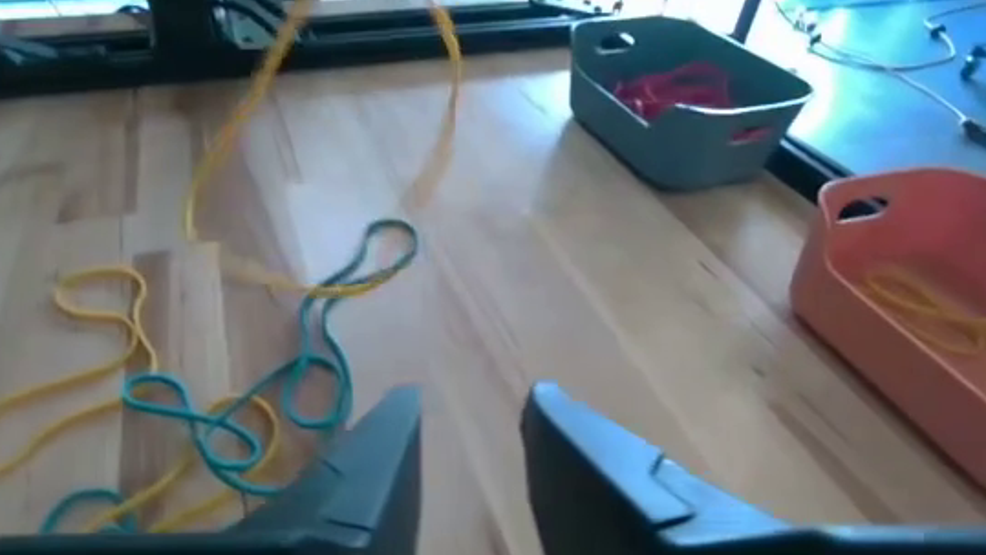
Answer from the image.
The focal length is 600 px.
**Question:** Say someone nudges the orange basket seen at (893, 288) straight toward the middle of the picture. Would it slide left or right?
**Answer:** left

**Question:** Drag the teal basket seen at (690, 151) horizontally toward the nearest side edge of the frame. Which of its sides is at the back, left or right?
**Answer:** left

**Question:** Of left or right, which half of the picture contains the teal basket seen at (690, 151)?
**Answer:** right

